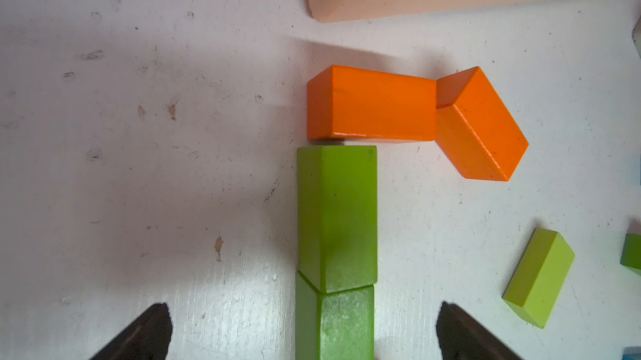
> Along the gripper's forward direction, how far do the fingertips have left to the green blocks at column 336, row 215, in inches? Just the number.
1.4
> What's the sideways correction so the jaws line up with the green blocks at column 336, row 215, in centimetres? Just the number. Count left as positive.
-1.6
